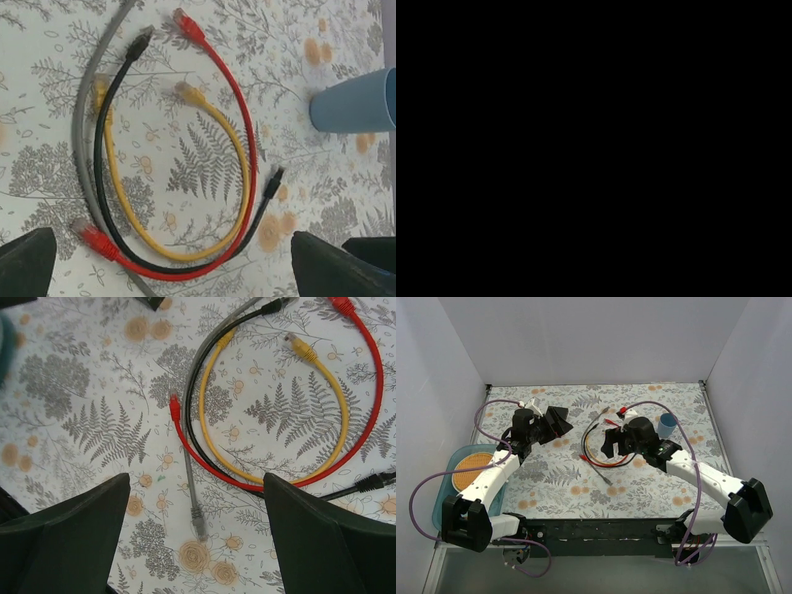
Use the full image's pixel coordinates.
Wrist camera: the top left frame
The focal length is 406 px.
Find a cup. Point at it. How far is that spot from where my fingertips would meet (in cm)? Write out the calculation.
Where the fingertips would meet: pixel (171, 239), depth ≈ 14.9 cm
Cup: pixel (359, 105), depth ≈ 48.7 cm
Ahead = object depth − fingertip depth = 48.7 − 14.9 = 33.8 cm
Right of the fingertips ≈ 22.4 cm
Down from the fingertips ≈ -12.0 cm
Straight-line distance = √(ahead² + right² + down²) = √(33.8² + 22.4² + (-12.0)²) = 42.3 cm
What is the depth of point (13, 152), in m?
0.29
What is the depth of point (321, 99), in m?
0.53
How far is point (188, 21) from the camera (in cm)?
38.4
